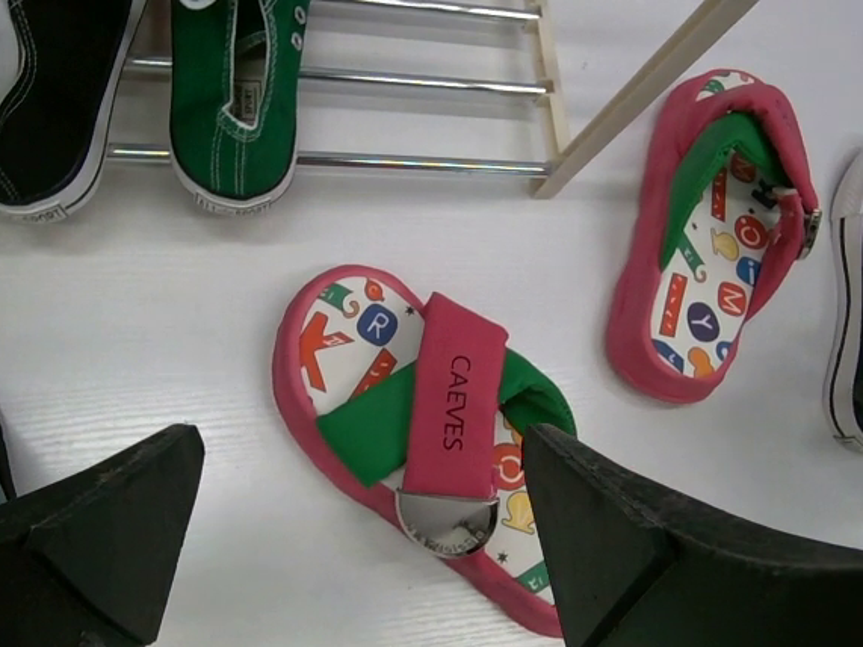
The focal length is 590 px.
Question: An arrow drawn on the photo from the black sneaker @ (x=32, y=74) to the flip-flop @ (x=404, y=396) points which way horizontally, left or right?
a: right
b: left
Answer: a

Question: To line the black sneaker @ (x=32, y=74) up horizontally with the flip-flop in the image, which way should it not slide, left or right?
a: right
b: left
Answer: b

